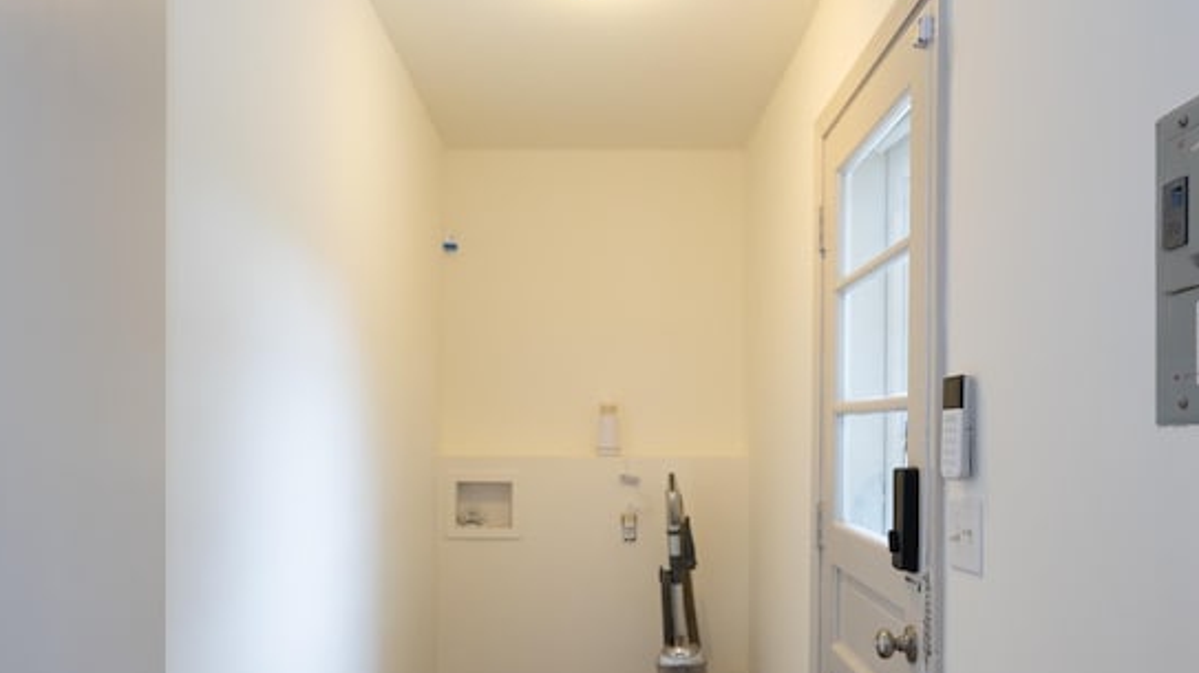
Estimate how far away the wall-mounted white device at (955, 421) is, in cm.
120.2
